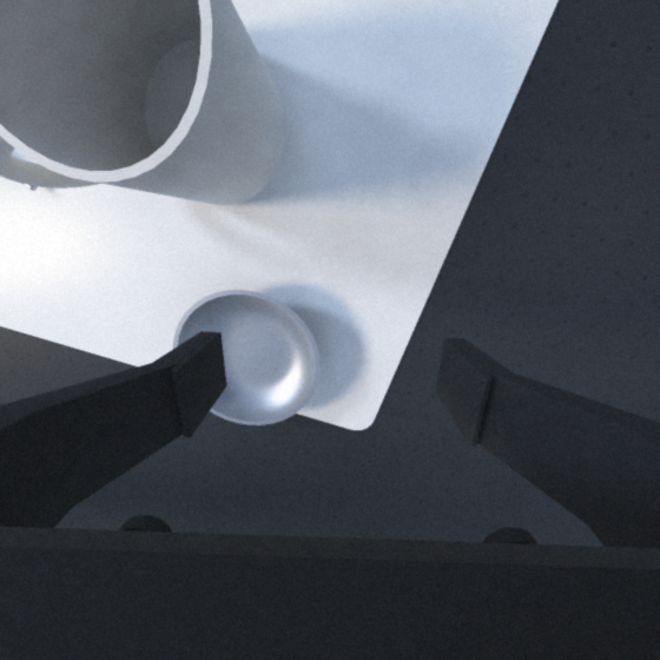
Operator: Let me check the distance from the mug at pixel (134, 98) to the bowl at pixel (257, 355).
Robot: about 15.7 centimetres
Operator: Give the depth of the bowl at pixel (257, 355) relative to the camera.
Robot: about 20.0 centimetres
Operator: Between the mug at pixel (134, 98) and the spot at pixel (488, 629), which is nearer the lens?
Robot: the spot at pixel (488, 629)
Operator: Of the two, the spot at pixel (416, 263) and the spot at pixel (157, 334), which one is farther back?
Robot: the spot at pixel (157, 334)
